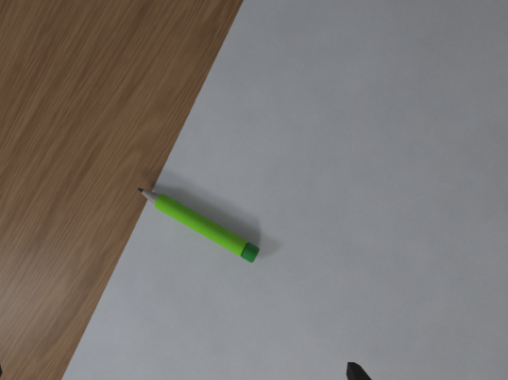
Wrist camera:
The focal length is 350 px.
<question>alignment move for the spot at (298, 156)?</question>
<answer>right 5.9 cm / up 2.7 cm</answer>
<question>Along the gripper frame's vertical axis, how far is the spot at (336, 83) from where the gripper points?</question>
<answer>up 6.7 cm</answer>
<question>Robot, is the pen under 5.4 cm from your finger tips? Return a boolean.</question>
<answer>false</answer>
<question>How far from the tips of my gripper is the spot at (165, 321)?</question>
<answer>around 13.3 cm</answer>
